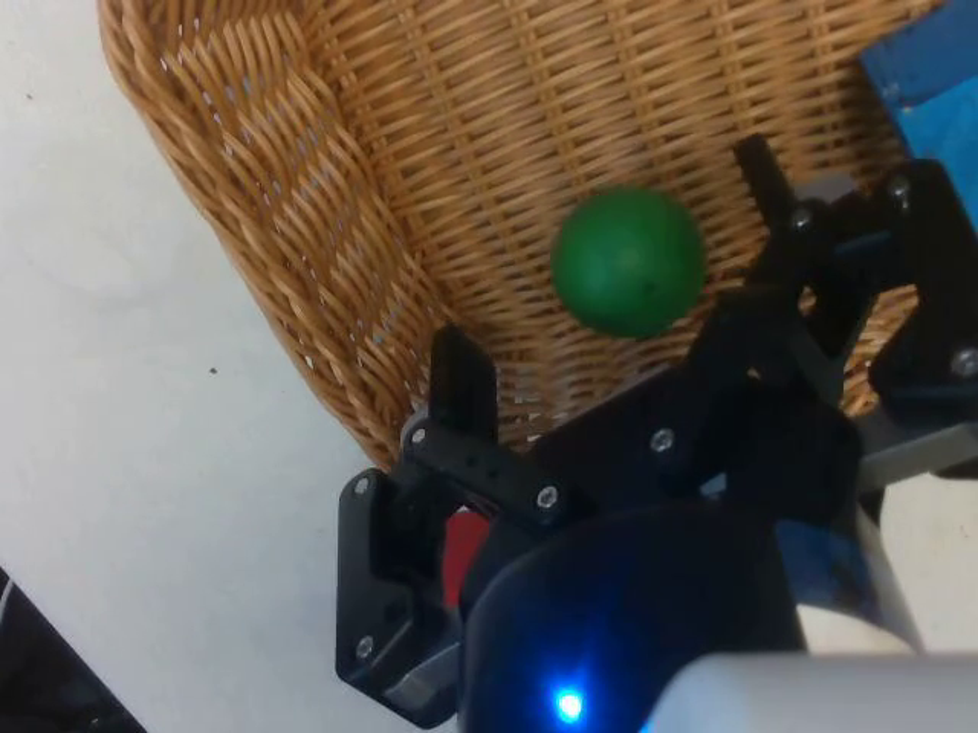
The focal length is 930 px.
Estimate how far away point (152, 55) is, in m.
0.228
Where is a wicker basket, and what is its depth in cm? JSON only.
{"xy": [385, 159], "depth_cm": 28.8}
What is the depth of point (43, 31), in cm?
29.6
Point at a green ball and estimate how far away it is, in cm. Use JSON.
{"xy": [630, 258], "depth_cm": 25.6}
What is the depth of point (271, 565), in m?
0.417
